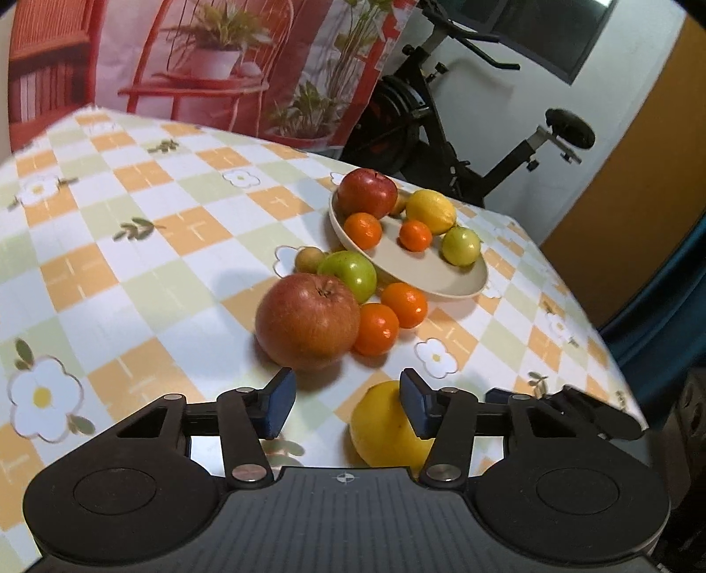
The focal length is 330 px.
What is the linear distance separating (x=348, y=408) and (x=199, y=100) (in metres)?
0.863

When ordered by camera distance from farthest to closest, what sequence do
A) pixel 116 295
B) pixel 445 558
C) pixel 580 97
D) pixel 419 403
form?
pixel 580 97 > pixel 116 295 > pixel 419 403 > pixel 445 558

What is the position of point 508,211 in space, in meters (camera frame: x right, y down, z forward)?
(0.756, -0.397, 1.346)

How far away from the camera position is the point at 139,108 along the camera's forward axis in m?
0.578

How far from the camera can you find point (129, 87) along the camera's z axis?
513 mm

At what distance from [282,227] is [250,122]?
79.1cm

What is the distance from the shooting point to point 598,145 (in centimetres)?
94.8

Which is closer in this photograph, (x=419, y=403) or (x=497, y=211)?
(x=419, y=403)

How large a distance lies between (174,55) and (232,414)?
2.760ft

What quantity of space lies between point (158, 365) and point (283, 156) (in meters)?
0.343

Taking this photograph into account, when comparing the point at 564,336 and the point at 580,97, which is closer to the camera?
the point at 564,336

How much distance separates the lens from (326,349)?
180 mm

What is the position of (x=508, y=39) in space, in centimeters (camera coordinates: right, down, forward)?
(78.6, -124.3, 105.4)

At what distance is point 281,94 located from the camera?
88.5cm

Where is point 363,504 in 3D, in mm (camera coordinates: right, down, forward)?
(3, 38, 51)

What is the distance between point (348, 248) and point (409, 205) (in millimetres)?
131

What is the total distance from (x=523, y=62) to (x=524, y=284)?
127.0cm

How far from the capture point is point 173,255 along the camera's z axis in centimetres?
23.0

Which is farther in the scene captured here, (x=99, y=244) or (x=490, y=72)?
(x=490, y=72)

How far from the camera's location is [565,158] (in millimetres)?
891

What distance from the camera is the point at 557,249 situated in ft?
2.591

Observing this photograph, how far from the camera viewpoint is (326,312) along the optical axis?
18.0cm

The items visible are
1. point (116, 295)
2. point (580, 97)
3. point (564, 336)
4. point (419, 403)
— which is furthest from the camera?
point (580, 97)
